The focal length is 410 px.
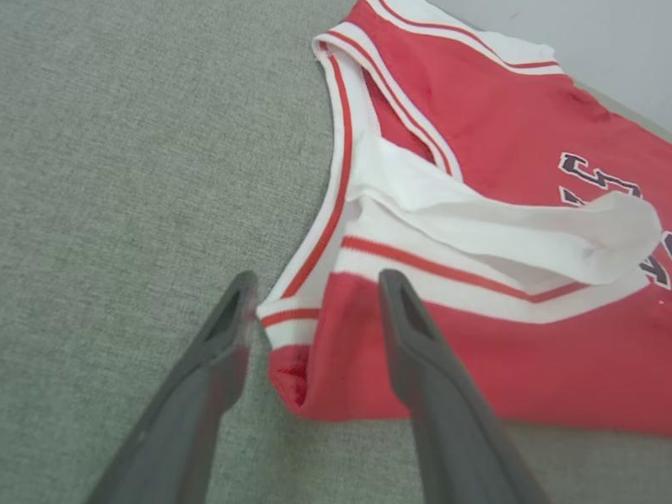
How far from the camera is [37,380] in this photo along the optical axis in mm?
99

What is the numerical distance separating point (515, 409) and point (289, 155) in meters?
0.13

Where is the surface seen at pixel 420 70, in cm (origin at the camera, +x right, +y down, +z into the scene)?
(4.8, -10.3, 23.9)

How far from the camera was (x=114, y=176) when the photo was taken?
13.5cm

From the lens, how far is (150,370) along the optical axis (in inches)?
4.35

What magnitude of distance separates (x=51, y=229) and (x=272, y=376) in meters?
0.08

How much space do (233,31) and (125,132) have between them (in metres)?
0.09

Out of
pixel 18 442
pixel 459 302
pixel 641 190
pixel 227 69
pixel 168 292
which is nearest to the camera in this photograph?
pixel 18 442

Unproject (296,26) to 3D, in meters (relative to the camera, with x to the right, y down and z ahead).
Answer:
(-0.021, -0.122, 0.226)

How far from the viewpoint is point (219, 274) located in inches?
5.19

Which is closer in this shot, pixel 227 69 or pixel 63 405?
pixel 63 405

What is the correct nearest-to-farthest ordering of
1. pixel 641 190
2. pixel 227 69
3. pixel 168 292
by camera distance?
pixel 168 292 < pixel 227 69 < pixel 641 190

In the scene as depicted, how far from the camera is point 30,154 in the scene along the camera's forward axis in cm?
12.7

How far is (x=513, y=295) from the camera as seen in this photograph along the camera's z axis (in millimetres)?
153

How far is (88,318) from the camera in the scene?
0.11 meters

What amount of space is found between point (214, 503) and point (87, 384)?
4.6 centimetres

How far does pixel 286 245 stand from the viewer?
14.7cm

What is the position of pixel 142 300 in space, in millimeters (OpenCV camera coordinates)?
(-58, 14, 119)

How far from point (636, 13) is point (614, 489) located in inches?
26.33

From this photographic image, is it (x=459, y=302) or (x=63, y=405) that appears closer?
(x=63, y=405)

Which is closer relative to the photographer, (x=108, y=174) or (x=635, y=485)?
(x=108, y=174)

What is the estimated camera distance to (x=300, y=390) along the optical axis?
11.8 centimetres

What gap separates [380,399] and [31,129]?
14.3cm
